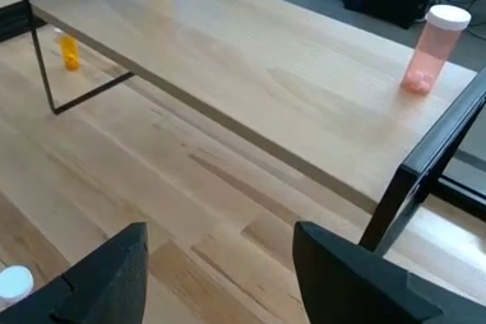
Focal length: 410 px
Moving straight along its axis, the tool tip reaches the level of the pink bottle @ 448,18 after 20.7 cm.
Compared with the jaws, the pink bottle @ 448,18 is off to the right.
